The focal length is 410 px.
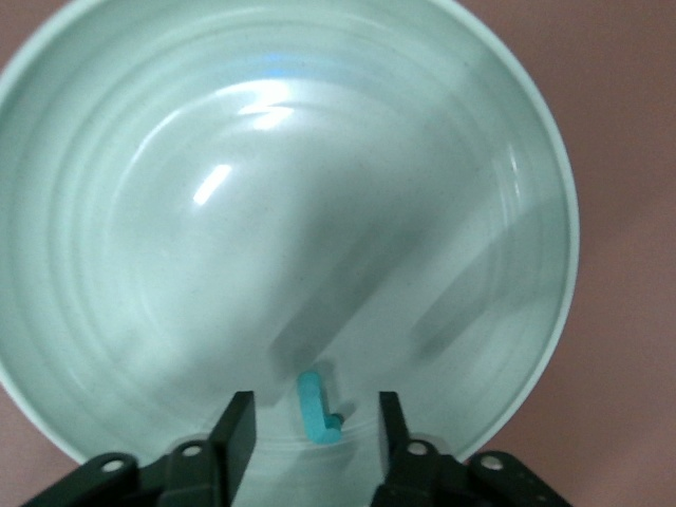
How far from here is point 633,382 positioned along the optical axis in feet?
0.632

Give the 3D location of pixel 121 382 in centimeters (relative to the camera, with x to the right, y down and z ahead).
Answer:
(-8.3, 4.7, 15.4)

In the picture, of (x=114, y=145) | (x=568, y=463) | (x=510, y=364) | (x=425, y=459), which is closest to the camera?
(x=425, y=459)

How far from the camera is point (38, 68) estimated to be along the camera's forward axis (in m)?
0.110

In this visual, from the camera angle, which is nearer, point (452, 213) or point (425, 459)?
point (425, 459)

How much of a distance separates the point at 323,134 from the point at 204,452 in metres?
0.105

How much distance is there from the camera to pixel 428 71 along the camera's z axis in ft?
0.429

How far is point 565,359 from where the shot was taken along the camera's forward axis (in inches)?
7.27

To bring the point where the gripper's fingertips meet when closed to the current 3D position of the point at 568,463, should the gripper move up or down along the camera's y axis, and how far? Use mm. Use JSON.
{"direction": "down", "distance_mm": 40}

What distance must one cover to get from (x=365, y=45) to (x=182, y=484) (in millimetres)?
132

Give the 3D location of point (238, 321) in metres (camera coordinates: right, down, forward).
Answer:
(-0.040, 0.024, 0.157)

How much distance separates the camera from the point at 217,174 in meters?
0.141

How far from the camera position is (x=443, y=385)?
0.168 metres

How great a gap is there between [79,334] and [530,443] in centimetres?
20.2

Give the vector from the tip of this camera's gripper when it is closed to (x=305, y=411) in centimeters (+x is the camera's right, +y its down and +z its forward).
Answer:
(-0.4, 0.0, 0.1)

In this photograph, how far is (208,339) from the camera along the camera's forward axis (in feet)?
0.519

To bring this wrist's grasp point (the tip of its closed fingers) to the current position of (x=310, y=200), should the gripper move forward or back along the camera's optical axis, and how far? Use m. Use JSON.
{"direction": "back", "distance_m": 0.018}

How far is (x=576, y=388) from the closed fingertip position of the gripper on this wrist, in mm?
123

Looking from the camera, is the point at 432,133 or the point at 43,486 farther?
the point at 43,486

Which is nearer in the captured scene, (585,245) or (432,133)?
(432,133)

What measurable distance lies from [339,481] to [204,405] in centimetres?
6.4

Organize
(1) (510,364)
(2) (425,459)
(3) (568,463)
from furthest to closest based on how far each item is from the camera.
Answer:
(3) (568,463), (1) (510,364), (2) (425,459)

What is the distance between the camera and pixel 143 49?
120 mm

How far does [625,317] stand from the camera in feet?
0.595

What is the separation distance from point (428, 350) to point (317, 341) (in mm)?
46

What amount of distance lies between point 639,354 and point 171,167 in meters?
0.216

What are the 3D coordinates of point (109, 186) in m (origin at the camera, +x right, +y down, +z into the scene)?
(-0.078, -0.024, 0.137)
